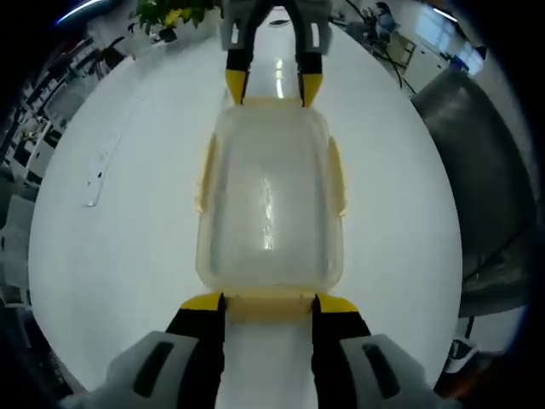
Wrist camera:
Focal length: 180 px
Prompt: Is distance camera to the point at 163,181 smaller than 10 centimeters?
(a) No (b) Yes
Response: a

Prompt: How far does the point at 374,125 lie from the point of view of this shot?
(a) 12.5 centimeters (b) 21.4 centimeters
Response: b

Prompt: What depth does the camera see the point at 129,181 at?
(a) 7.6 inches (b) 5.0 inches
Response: a

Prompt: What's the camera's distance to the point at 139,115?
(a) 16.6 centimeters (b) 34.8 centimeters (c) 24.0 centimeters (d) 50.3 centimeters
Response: c

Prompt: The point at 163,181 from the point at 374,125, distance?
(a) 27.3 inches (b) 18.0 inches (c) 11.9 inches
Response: c

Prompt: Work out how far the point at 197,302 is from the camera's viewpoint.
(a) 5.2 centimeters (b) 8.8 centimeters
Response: b

